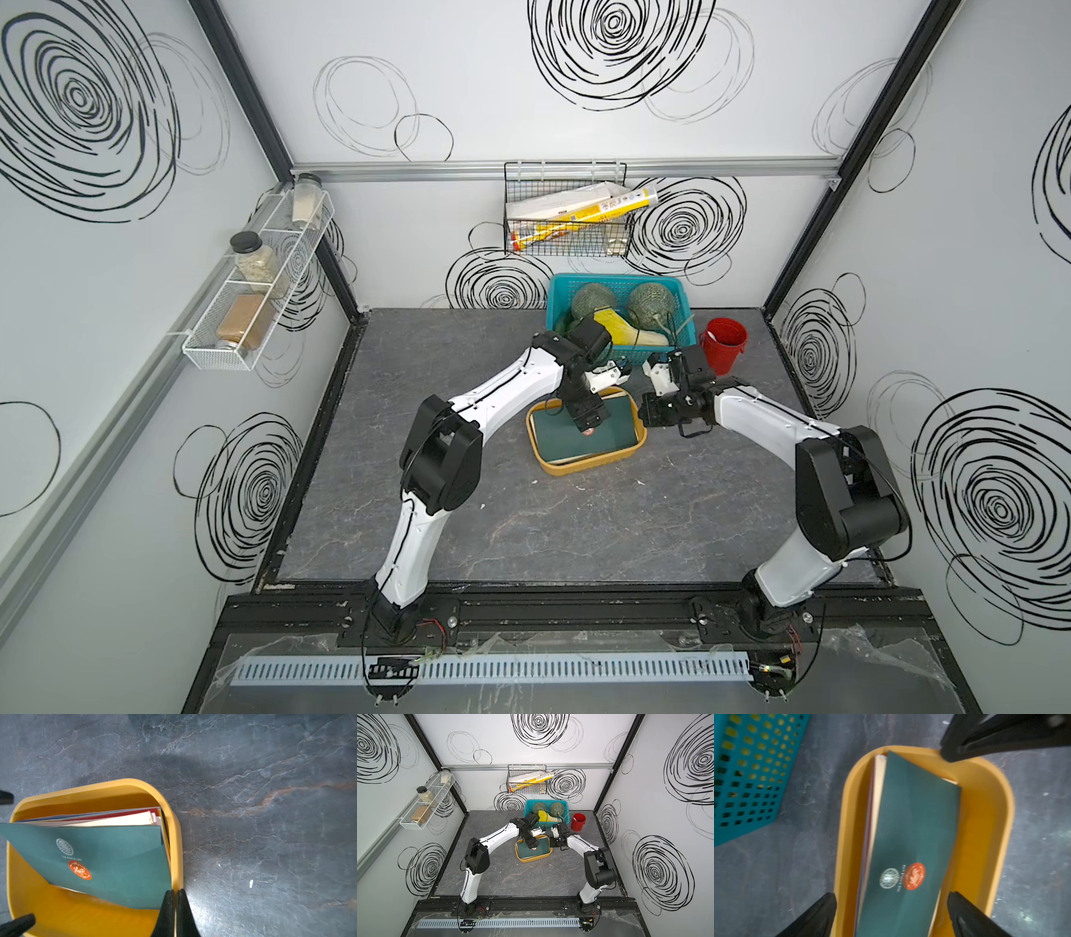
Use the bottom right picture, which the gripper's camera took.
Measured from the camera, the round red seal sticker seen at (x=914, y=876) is 14 cm away.
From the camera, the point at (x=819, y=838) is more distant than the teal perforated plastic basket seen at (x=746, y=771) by 7 cm.
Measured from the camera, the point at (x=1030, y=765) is 17 cm away.
